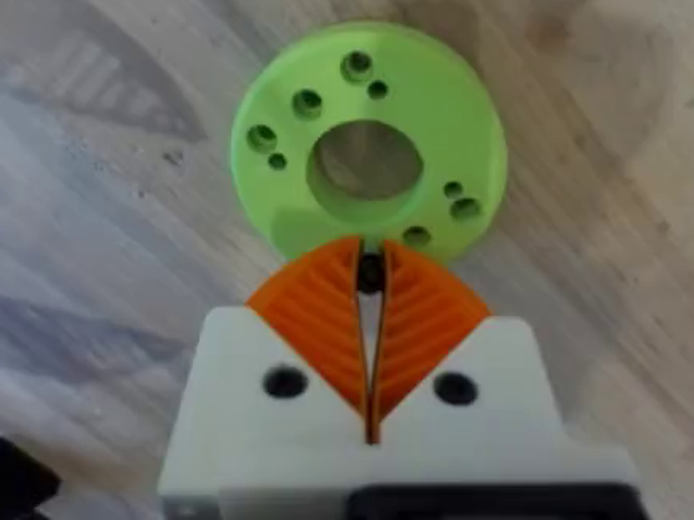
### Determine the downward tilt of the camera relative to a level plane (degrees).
55 deg

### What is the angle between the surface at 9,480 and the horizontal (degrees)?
46 deg

